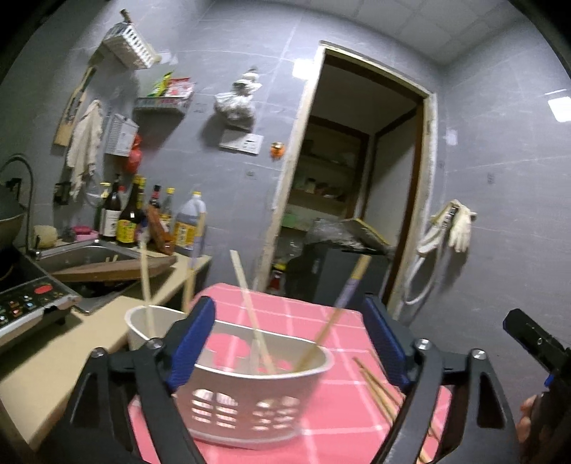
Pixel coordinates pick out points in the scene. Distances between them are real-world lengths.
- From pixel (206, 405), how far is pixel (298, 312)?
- roughly 39.8 centimetres
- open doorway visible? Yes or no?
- yes
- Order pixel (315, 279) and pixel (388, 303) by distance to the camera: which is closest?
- The closer one is pixel (388, 303).
